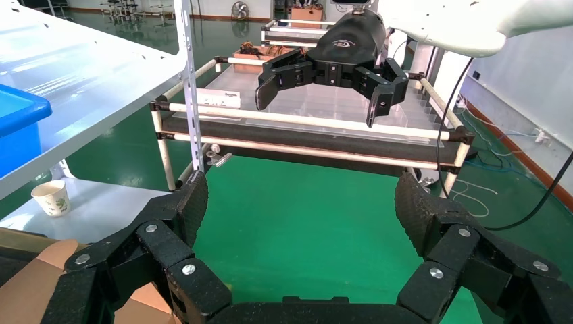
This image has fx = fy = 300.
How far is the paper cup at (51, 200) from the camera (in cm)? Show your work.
Real span: about 9.3 cm
Opposite edges: (46, 183), (57, 216)
Apparent span = sqrt((57 - 46)^2 + (216 - 183)^2) = 35 px
Depth = focal length * real span / apparent span = 300 * 9.3 / 35 = 79.7 cm
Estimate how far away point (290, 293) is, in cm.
50.1
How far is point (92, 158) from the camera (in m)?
2.119
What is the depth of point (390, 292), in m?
0.509
